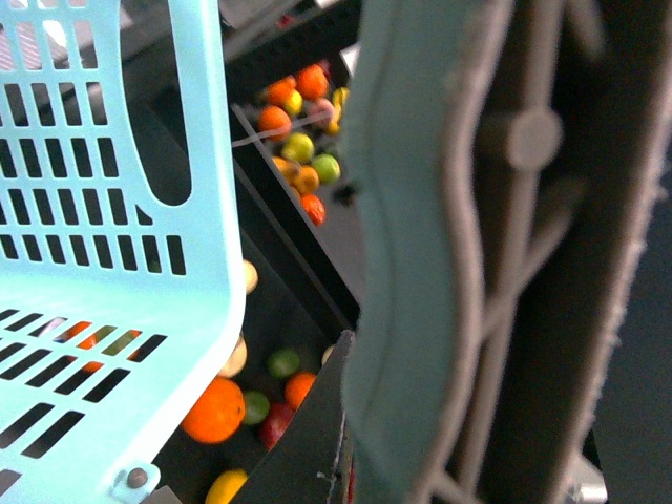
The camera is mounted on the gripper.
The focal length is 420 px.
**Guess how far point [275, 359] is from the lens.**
0.816 m

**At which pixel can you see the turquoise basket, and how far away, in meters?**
[104, 210], 0.251 m

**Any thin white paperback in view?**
no

